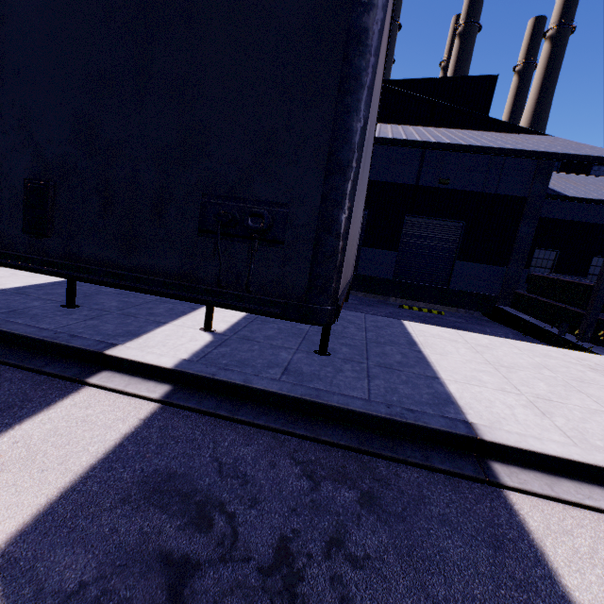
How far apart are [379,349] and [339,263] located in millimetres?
4581

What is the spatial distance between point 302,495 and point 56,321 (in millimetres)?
5045

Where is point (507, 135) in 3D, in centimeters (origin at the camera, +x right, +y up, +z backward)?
(903, 733, -1329)

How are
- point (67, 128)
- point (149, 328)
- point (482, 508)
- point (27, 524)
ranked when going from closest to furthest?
point (67, 128) < point (27, 524) < point (482, 508) < point (149, 328)

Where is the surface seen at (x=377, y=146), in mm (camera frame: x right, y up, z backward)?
(3878, 8024, -15609)

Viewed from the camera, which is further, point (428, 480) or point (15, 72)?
point (428, 480)

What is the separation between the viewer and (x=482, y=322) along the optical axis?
1468 centimetres

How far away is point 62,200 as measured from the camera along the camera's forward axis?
1.96 m

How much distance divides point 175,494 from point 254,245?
2.27m

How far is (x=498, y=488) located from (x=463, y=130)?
15.8 m

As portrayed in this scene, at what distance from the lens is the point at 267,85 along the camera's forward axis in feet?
5.47

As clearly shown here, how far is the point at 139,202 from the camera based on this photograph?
1.87m

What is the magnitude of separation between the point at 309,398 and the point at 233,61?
11.0ft

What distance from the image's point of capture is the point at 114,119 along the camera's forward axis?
72.6 inches

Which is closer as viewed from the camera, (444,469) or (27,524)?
(27,524)

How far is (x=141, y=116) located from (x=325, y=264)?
1423mm

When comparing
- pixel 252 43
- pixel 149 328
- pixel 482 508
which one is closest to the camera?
pixel 252 43

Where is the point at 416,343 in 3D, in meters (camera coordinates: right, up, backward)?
(2.56, -0.92, -6.75)

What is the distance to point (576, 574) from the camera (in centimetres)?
237

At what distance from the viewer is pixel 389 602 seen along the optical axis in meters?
2.00

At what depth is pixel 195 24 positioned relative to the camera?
1700mm

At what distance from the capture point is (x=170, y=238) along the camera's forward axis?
186 cm

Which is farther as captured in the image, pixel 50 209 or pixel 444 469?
pixel 444 469
